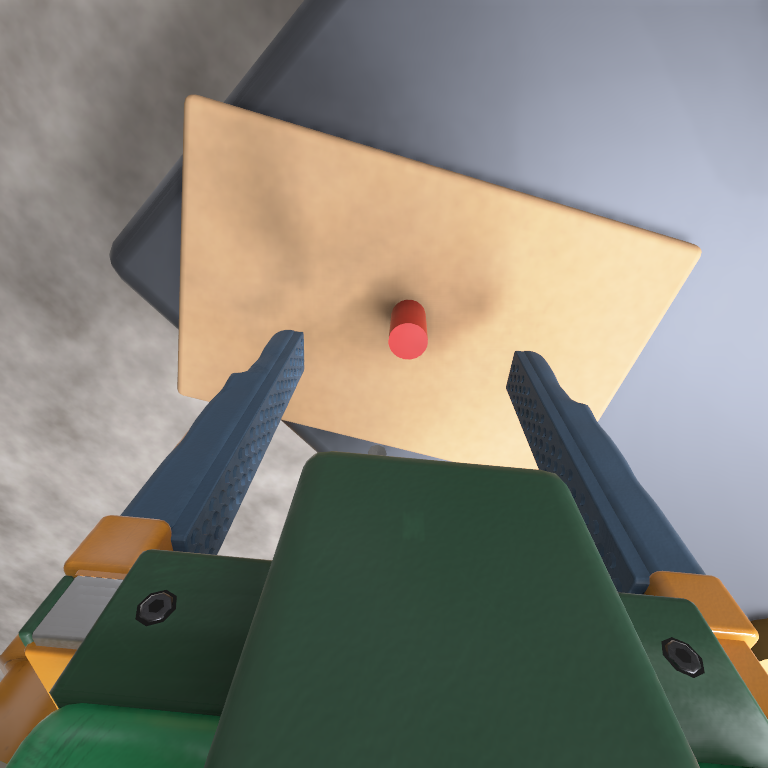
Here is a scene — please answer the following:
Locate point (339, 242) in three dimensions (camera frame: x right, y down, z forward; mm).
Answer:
(-19, -61, 185)

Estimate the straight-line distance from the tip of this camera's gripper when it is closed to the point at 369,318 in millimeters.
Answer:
42

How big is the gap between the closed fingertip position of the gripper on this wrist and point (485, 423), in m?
0.079

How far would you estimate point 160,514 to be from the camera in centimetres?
8.0

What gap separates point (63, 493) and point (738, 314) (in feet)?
6.125

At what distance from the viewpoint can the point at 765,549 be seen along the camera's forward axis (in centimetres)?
27.5

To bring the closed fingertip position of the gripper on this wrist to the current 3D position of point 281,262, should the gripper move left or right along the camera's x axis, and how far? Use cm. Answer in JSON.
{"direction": "left", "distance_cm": 5.5}

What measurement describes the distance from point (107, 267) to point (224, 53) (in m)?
0.578

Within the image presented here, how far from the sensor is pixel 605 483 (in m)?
0.098

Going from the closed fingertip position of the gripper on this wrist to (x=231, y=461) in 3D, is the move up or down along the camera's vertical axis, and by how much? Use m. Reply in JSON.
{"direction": "down", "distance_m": 0.027}

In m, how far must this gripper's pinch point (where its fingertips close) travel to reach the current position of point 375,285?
0.045

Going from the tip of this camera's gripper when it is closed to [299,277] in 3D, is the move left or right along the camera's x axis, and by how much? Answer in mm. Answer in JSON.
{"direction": "left", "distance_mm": 47}

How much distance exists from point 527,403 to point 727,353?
0.472 feet

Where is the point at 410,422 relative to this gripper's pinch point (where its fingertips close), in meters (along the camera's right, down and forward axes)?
(0.005, 0.030, 0.060)

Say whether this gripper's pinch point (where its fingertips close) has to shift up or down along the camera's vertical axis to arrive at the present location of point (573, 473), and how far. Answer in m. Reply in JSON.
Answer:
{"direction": "down", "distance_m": 0.031}

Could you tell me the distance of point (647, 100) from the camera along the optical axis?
0.538 ft

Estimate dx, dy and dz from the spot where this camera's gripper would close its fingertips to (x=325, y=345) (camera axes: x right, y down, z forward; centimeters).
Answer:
(-3.8, -0.9, 4.1)

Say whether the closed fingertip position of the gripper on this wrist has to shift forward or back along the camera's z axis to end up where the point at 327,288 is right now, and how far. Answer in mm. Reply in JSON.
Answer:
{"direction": "forward", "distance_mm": 27}

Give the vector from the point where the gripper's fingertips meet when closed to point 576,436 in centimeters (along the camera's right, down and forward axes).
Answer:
(4.2, 2.3, -5.5)

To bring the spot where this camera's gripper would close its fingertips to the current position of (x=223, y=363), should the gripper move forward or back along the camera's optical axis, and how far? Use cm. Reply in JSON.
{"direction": "forward", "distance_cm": 4.9}
